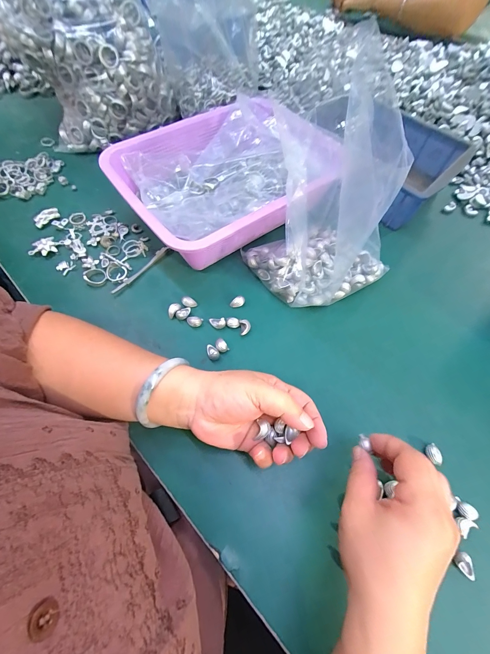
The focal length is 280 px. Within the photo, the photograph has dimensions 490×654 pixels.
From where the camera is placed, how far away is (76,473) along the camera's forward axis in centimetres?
17.3

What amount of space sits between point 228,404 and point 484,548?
27.2 centimetres

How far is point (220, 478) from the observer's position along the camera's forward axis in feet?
0.89

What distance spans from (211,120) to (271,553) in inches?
21.83

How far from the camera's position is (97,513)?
6.57 inches

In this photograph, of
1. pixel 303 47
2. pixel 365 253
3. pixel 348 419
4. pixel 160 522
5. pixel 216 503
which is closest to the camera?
pixel 160 522

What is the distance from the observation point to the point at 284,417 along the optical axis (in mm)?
219

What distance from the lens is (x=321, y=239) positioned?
1.281ft

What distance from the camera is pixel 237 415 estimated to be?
224mm

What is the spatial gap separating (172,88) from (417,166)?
0.45 m

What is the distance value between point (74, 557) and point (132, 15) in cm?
66.4

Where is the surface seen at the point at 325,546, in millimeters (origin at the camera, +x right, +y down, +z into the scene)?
(72, 196, 247)

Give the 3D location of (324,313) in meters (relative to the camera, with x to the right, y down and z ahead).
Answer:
(0.105, -0.018, 0.363)

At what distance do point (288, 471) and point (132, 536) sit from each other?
15.2cm

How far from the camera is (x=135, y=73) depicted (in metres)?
0.41

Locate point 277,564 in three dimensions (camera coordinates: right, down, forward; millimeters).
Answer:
(28, 206, 241)

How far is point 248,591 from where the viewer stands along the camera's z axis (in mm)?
231

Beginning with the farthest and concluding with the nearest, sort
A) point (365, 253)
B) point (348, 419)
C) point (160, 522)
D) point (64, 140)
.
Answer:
point (64, 140), point (365, 253), point (348, 419), point (160, 522)

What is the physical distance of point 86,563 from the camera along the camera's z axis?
15.0 centimetres

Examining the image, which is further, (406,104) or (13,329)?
(406,104)

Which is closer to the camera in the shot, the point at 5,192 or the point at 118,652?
the point at 118,652

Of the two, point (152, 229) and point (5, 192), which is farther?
point (5, 192)

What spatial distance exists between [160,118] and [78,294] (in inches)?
13.53
